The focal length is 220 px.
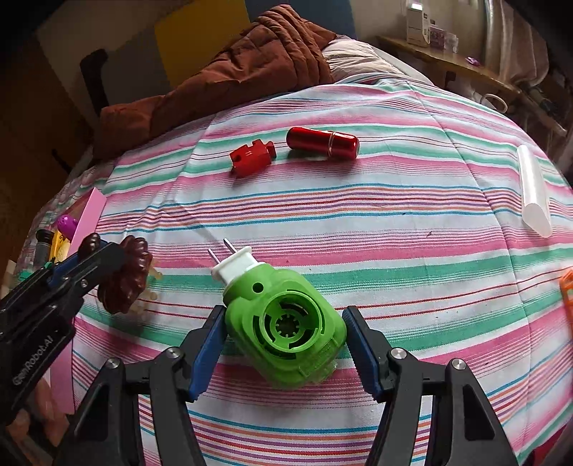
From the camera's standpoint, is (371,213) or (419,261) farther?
(371,213)

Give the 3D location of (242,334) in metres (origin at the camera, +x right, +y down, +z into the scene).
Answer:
(-0.020, 0.039, 0.096)

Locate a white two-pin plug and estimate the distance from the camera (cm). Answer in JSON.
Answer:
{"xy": [237, 265], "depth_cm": 11.8}

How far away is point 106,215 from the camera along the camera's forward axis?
0.228m

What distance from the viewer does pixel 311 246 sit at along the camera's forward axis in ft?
0.519

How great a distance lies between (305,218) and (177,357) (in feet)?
0.436

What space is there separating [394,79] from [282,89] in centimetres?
21.0

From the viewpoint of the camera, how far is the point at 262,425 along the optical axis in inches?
3.98

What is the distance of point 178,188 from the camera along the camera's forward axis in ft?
0.711

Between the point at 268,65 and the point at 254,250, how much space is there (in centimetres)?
32.3

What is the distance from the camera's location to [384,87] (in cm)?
26.4

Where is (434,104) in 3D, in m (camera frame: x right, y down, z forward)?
(0.241, -0.236, 0.232)

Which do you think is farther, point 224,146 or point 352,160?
point 224,146

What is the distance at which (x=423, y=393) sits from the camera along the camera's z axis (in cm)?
6.1

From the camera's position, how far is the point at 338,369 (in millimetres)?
113

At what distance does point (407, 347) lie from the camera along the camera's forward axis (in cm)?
11.1

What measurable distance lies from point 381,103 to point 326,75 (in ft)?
0.460

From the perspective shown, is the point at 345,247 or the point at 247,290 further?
the point at 345,247
